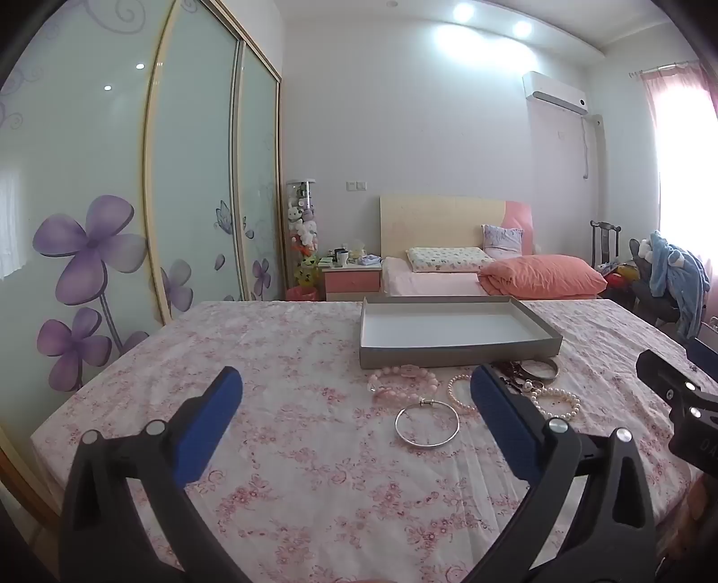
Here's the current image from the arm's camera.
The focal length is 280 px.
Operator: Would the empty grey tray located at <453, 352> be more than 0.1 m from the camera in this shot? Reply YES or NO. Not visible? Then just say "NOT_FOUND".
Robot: YES
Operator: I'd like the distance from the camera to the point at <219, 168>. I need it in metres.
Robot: 1.30
